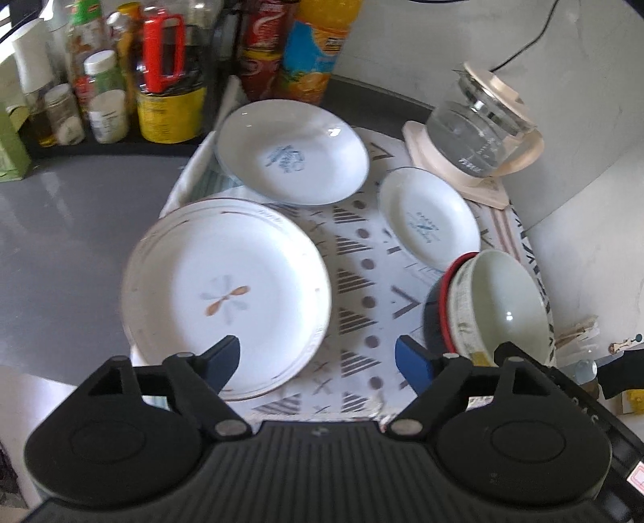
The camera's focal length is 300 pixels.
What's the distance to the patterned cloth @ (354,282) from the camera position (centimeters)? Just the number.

33.9

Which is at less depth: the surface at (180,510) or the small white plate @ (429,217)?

surface at (180,510)

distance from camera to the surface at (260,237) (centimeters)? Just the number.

31.1

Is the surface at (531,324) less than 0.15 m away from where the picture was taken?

No.

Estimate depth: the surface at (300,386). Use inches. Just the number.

10.8

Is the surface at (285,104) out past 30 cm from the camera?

Yes.

